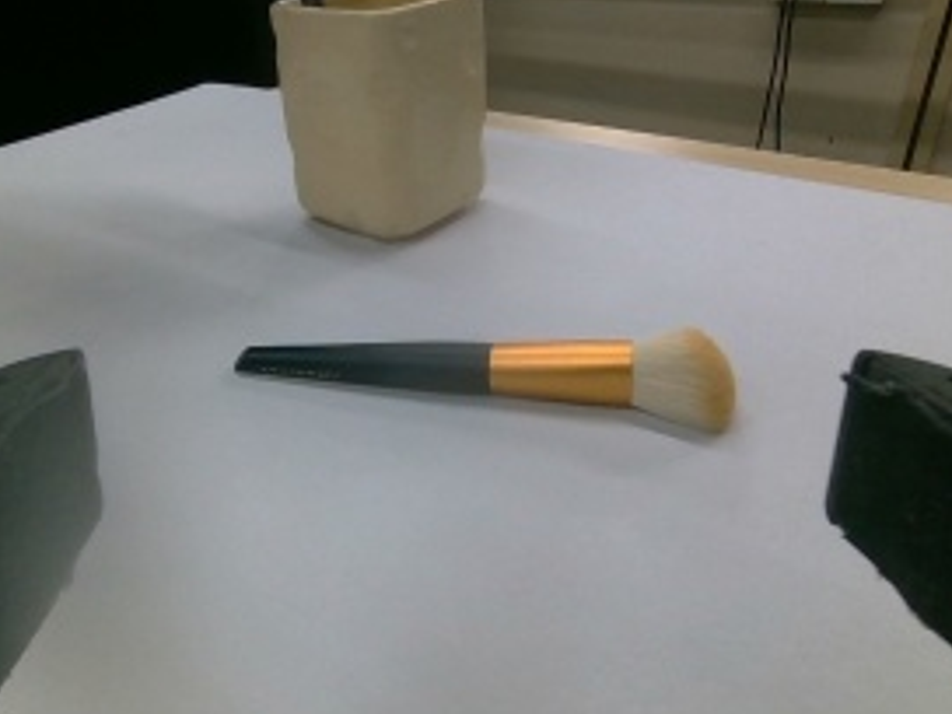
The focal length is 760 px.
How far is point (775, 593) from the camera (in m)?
0.19
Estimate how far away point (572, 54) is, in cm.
156.2
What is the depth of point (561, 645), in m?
0.18
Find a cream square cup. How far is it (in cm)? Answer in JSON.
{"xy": [383, 68], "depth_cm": 32.6}
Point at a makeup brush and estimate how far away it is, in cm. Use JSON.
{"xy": [666, 376], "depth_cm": 23.7}
